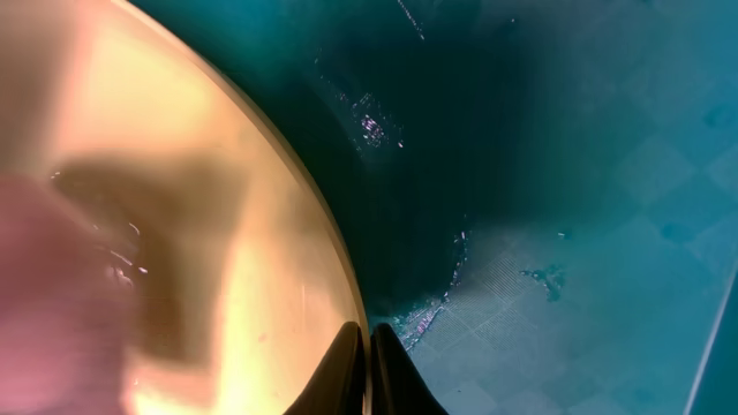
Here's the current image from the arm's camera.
Question: How far from the camera would you say point (396,271) is?
A: 0.100 m B: 0.067 m
Answer: A

Question: what is distance of point (565,115) to the camera
A: 0.079 m B: 0.045 m
Answer: A

Question: Compared with point (126,302), is point (108,55) closer to the camera?
A: No B: Yes
Answer: B

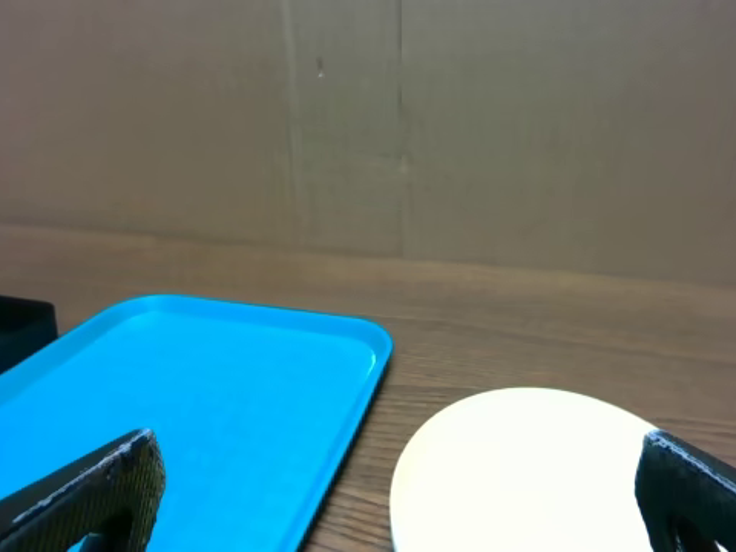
Question: How far from the camera would you say point (29,175) is?
A: 0.410 m B: 0.806 m
Answer: B

Question: what is distance of point (347,92) to the camera
A: 0.594 m B: 1.099 m C: 0.321 m D: 2.031 m
Answer: A

Question: Compared with point (108,410), is point (224,92) closer to the camera?
A: No B: Yes
Answer: A

